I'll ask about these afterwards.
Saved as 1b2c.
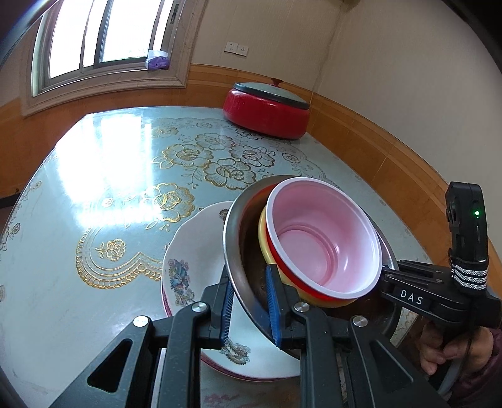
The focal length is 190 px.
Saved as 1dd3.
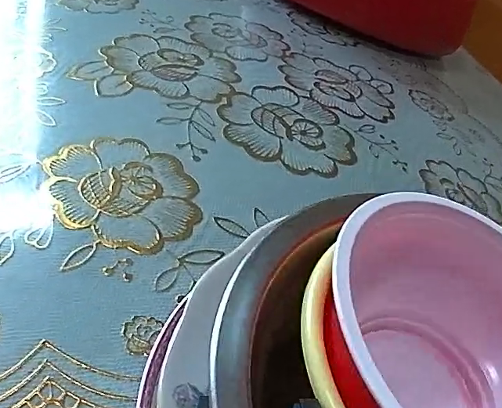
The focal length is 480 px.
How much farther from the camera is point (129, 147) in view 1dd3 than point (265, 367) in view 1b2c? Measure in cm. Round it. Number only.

17

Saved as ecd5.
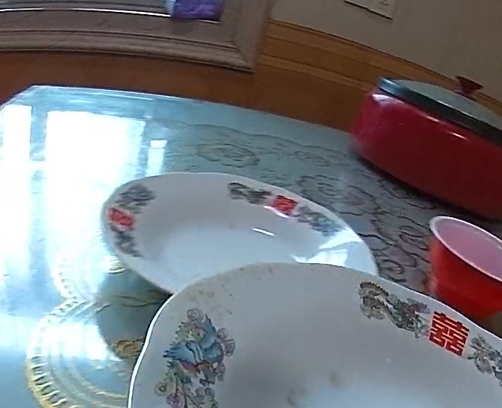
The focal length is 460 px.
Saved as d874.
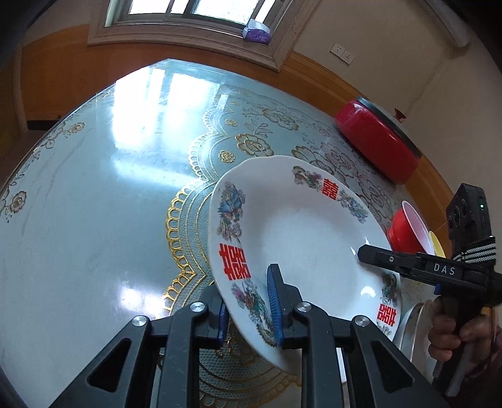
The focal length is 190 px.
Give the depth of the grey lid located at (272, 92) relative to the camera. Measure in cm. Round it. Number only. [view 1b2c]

52

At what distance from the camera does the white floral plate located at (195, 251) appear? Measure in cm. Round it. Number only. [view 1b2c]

18

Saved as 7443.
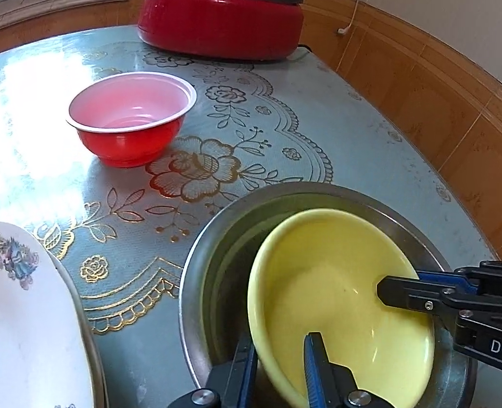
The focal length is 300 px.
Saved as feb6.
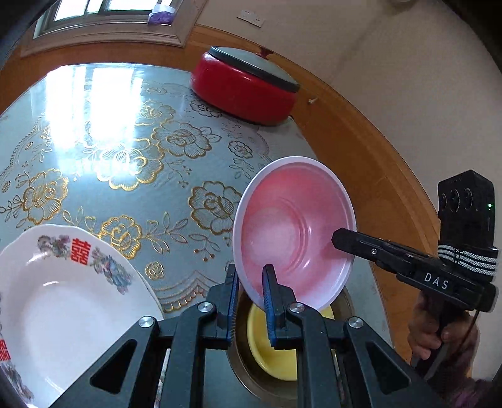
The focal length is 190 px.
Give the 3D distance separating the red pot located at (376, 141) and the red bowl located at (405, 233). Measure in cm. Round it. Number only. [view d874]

32

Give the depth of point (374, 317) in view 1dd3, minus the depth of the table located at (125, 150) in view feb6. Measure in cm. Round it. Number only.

-6

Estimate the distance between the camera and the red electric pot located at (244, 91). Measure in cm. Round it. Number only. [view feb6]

39

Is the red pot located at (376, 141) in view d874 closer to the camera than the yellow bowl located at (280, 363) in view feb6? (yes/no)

no

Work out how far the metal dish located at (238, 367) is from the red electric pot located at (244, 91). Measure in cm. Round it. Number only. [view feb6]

51

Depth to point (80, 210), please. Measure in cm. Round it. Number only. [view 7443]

21

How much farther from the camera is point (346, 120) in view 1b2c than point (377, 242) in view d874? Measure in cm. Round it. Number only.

107

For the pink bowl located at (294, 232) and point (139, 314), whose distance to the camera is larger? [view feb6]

pink bowl located at (294, 232)

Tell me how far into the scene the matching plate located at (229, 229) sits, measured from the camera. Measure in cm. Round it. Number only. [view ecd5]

38

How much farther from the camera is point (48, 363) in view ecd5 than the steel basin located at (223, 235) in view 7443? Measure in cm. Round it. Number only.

7

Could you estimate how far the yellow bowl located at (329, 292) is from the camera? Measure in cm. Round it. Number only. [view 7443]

17

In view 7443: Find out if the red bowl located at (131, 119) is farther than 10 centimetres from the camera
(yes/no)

yes

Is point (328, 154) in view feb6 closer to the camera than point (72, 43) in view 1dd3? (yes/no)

no

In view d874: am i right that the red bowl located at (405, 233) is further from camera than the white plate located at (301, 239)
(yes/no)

yes

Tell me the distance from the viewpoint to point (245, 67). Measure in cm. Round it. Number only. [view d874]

93

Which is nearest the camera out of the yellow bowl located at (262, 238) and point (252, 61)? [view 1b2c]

yellow bowl located at (262, 238)

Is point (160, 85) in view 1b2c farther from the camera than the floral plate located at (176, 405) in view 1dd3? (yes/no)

yes

